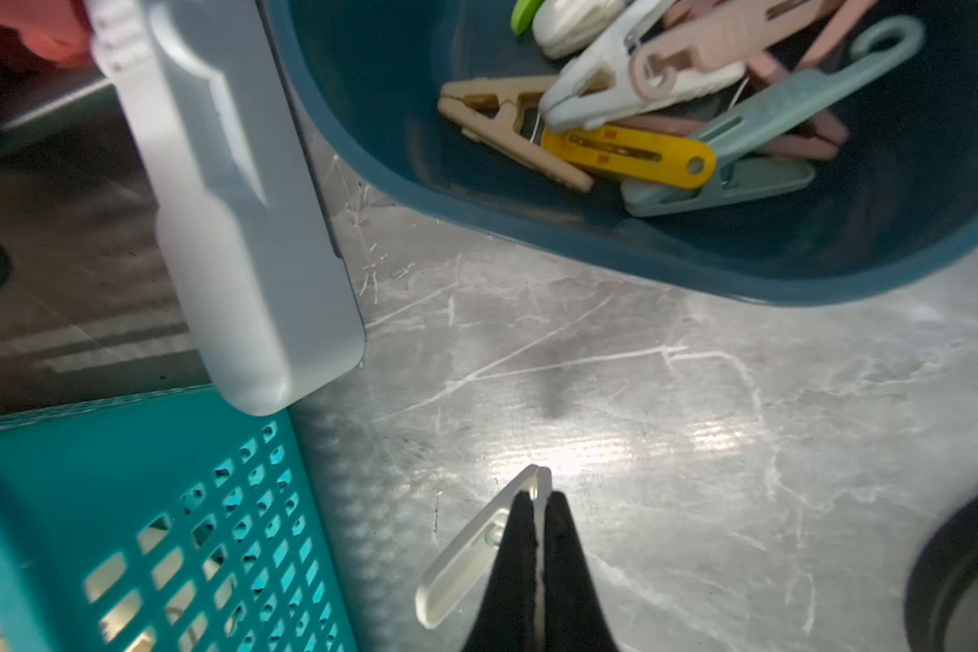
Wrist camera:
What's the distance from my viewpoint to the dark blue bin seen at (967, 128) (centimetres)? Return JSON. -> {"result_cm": 8.4}
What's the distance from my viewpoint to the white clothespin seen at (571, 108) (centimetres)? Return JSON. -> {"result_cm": 11.4}
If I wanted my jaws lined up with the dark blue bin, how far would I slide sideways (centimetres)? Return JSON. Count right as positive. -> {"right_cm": 8.9}
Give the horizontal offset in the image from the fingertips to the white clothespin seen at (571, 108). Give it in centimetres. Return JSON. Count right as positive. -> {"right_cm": 0.7}
